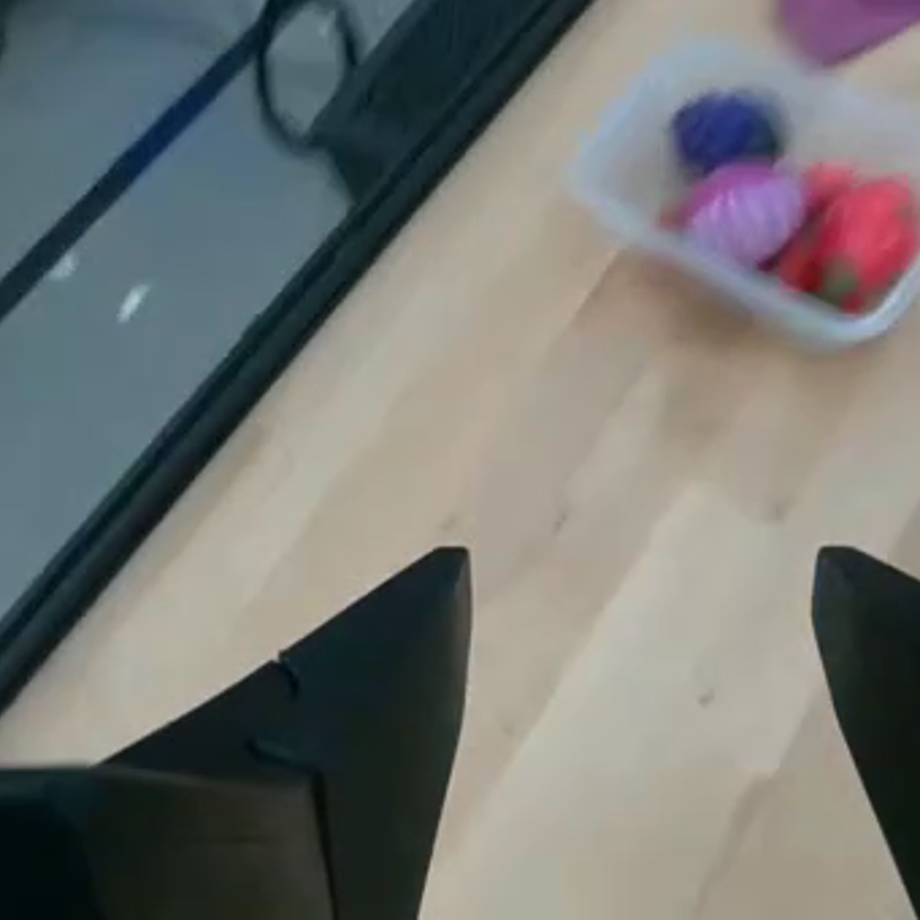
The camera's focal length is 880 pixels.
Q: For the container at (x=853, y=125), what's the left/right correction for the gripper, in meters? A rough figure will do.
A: Maybe 0.15 m right.
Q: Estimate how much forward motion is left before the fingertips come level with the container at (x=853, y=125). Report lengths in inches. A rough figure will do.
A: 16 in from the fingertips.
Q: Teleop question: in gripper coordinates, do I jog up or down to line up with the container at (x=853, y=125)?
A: You'd move up.
